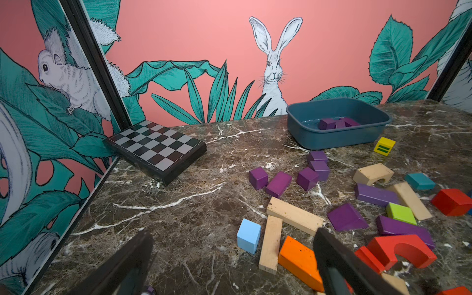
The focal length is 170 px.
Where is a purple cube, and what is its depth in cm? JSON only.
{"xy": [258, 174], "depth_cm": 34.3}
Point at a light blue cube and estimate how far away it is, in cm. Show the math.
Position in the image: (249, 228)
Edges: (237, 232), (258, 240)
Span in the image = √((258 − 237)² + (240 − 232)²) = 22 px
Real span ≈ 3.2 cm
Distance from the camera = focal length × real span / span in the image = 170 × 3.2 / 22 = 24.7 cm
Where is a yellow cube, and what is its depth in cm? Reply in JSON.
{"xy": [384, 145], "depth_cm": 39.9}
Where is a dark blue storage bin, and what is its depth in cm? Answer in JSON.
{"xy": [307, 113], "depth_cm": 53.4}
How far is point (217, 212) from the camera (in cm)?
31.0
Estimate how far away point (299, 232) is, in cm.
27.2
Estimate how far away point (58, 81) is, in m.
0.370
